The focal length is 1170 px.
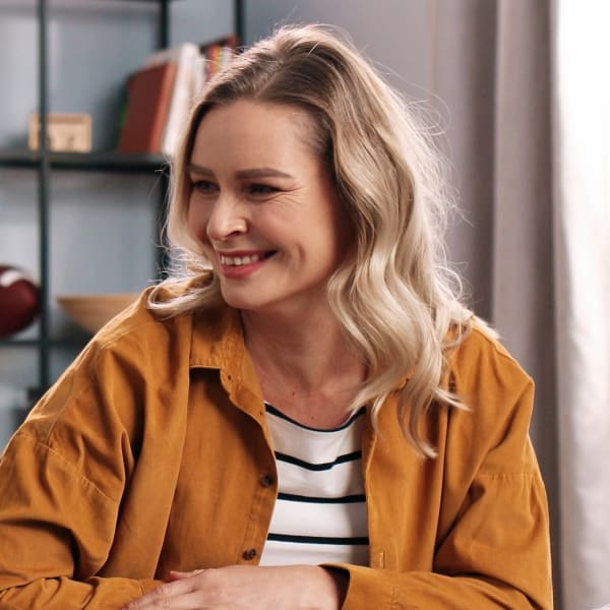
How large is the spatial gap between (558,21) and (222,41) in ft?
4.84

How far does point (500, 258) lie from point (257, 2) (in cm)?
163

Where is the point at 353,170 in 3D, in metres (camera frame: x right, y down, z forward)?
(0.06, -0.17, 1.46)

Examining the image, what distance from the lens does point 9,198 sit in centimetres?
380

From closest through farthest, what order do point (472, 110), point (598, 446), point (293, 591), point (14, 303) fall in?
point (293, 591)
point (598, 446)
point (472, 110)
point (14, 303)

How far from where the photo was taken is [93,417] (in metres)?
1.43

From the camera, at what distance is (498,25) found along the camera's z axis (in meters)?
2.47

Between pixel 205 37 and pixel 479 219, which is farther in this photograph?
pixel 205 37

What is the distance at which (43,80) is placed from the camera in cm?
355

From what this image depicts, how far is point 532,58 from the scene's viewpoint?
2404 mm

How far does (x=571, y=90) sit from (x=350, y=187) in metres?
0.97

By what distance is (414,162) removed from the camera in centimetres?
152

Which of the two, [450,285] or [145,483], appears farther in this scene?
[450,285]

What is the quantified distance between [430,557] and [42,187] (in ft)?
7.57

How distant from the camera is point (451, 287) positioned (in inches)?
106

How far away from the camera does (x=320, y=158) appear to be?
1469 millimetres

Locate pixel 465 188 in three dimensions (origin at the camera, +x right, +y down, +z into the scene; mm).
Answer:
(359, -261, 2615)

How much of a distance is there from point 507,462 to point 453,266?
3.77 feet

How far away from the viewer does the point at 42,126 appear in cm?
354

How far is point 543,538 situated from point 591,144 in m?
0.98

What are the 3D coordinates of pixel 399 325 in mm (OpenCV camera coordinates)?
(124, 28, 1544)

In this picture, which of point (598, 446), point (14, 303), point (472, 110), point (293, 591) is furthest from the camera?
point (14, 303)
